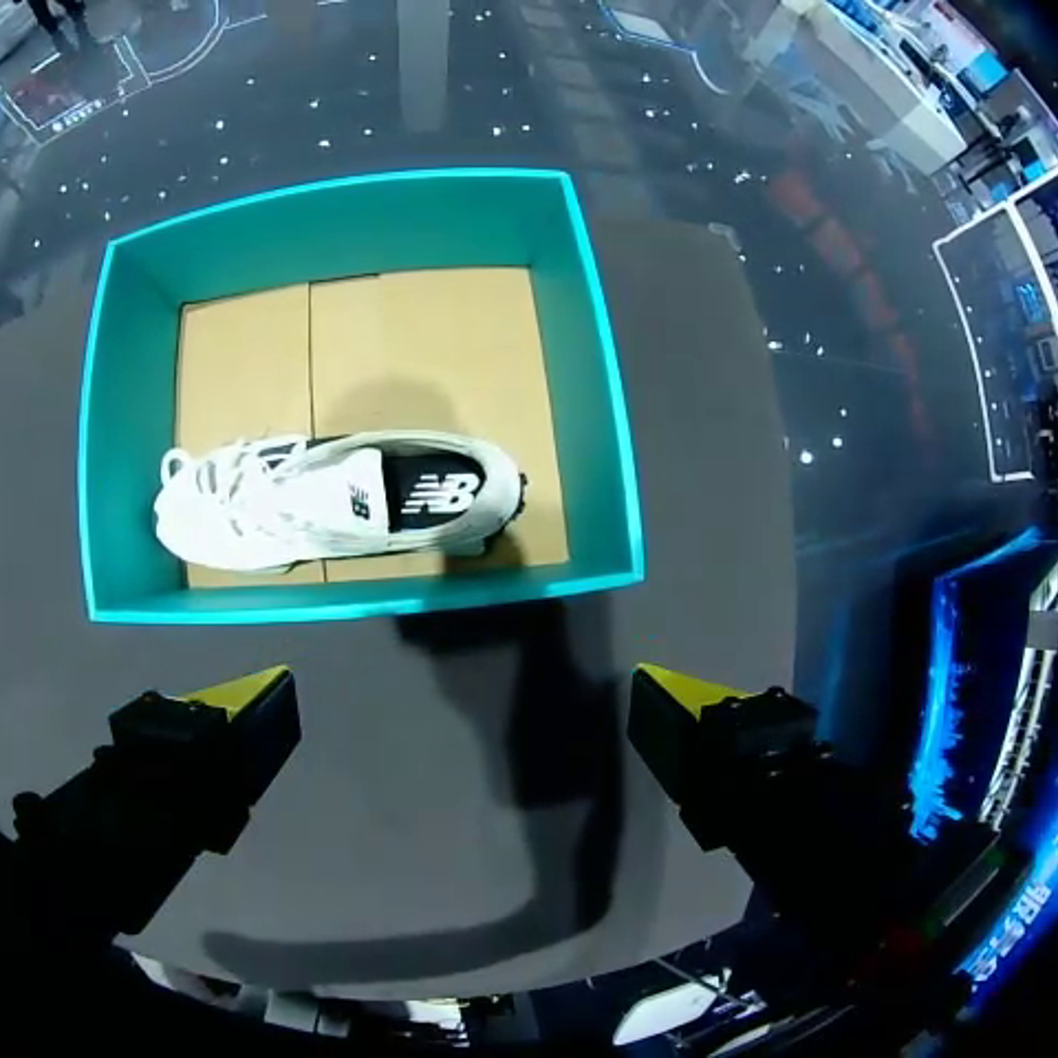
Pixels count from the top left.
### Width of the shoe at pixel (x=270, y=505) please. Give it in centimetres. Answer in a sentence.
The breadth of the shoe at pixel (x=270, y=505) is about 7.8 centimetres.

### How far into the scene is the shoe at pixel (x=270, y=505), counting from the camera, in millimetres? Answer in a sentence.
The shoe at pixel (x=270, y=505) lies at roughly 299 millimetres from the camera.

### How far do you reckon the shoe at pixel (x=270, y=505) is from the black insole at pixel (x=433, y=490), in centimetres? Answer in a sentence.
Measured point to point, the shoe at pixel (x=270, y=505) and the black insole at pixel (x=433, y=490) are 12.1 centimetres apart.

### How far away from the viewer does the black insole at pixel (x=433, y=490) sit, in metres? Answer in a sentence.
Along the camera's viewing axis, the black insole at pixel (x=433, y=490) is 0.352 metres out.

